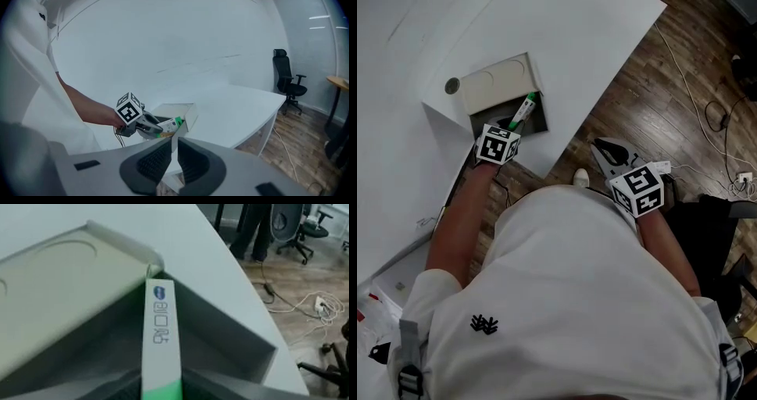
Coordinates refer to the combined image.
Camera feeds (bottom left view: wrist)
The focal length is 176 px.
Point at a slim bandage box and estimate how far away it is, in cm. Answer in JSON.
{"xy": [160, 338], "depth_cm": 11.1}
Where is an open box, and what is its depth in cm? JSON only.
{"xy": [18, 326], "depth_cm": 9.9}
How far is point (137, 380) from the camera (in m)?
0.085
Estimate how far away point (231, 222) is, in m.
2.357
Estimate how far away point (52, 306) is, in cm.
11.5
